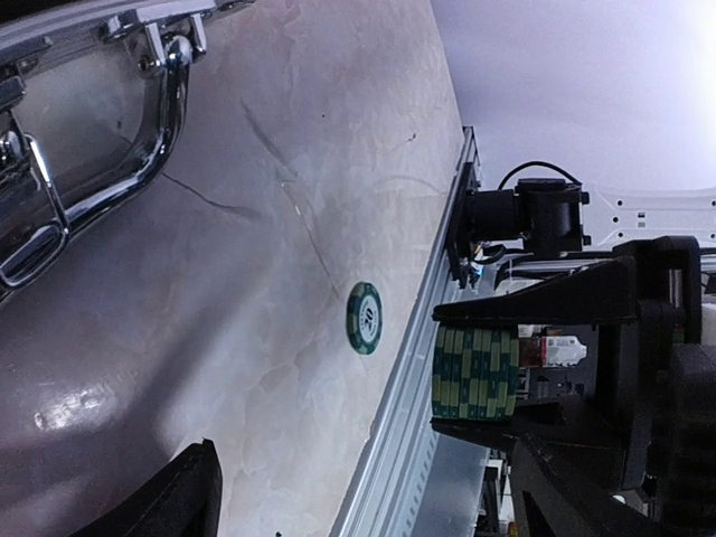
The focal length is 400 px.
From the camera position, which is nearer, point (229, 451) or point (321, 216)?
point (229, 451)

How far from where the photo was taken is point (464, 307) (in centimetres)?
14.5

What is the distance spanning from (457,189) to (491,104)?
22.0 centimetres

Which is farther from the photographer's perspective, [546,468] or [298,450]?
[298,450]

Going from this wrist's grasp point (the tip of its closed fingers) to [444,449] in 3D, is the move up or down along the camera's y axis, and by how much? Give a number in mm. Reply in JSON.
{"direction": "down", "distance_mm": 134}

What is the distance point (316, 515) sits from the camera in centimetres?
16.6

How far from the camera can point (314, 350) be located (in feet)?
0.570

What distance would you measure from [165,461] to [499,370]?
0.367 feet

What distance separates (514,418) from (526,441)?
5.5cm

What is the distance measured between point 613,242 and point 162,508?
44.2 centimetres

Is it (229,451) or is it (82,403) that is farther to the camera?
(229,451)

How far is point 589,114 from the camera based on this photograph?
0.519 meters

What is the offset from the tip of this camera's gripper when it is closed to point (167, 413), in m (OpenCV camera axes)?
(-0.057, -0.009, 0.006)

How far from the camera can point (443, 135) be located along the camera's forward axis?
1.356ft

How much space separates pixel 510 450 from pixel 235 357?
10.5cm

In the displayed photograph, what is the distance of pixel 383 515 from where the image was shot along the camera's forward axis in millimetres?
234

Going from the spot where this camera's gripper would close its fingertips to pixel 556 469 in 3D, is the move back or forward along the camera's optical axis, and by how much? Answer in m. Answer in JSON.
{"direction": "back", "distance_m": 0.023}

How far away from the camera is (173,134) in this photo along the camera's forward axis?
88 millimetres

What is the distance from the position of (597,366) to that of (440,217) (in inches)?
10.19

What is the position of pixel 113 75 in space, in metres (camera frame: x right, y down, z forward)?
(-0.066, -0.052, 0.083)

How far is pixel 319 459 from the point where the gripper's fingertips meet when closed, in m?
0.089

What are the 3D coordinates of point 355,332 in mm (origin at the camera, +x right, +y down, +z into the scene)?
(-2, 33, 202)

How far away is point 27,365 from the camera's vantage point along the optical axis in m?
0.064

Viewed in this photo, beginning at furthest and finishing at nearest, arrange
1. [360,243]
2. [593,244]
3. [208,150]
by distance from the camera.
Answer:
[593,244], [360,243], [208,150]

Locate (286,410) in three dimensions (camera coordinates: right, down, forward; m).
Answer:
(-0.029, 0.057, 0.152)

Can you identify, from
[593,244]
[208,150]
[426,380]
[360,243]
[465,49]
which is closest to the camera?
[208,150]

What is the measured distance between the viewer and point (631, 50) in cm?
42.6
